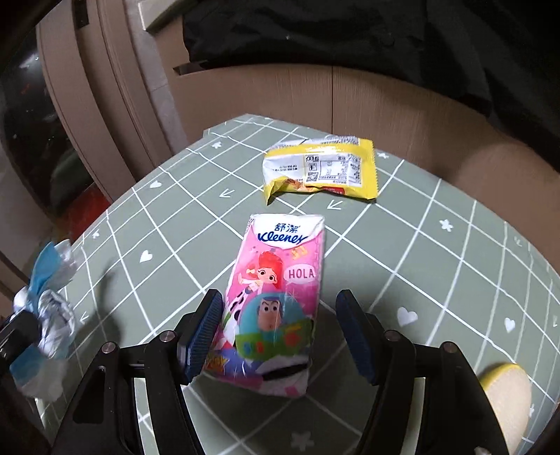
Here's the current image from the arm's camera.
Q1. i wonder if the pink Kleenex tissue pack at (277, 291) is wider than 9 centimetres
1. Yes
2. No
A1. 2

